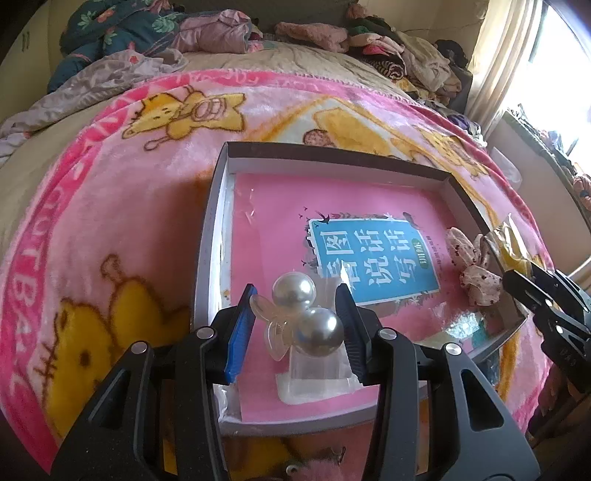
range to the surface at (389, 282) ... 18.0 centimetres
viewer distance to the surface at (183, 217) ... 18.2 centimetres
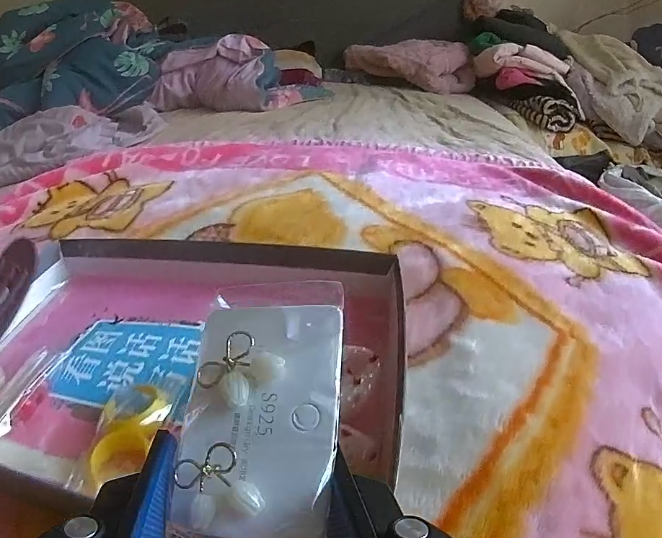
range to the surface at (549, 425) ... 23.1 centimetres
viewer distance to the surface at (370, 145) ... 74.0 centimetres
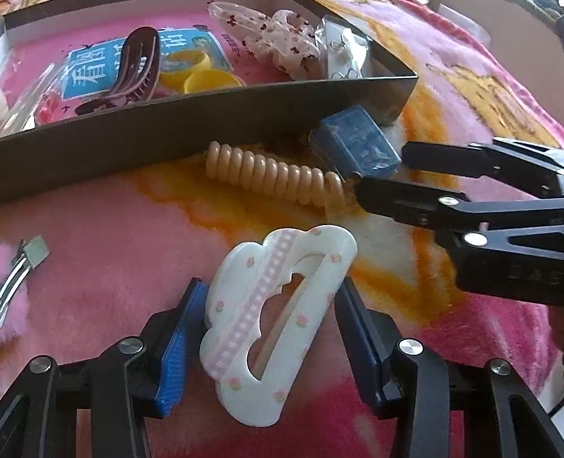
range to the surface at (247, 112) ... 14.0 centimetres
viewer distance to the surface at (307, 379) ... 11.3 centimetres
